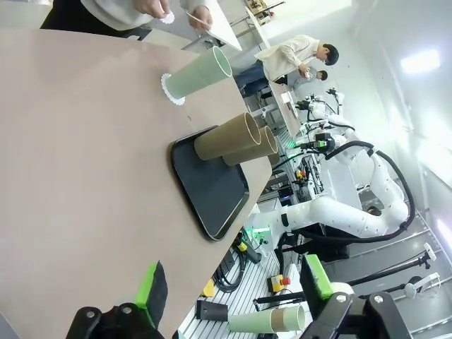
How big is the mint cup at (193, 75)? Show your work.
Actual size ≈ 17.4 cm
Endpoints: (167, 89), (227, 59)
Apparent size = √((227 − 167)² + (89 − 59)²) = 67 px
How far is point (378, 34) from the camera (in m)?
3.087
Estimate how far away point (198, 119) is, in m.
0.735
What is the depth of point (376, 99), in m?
4.551
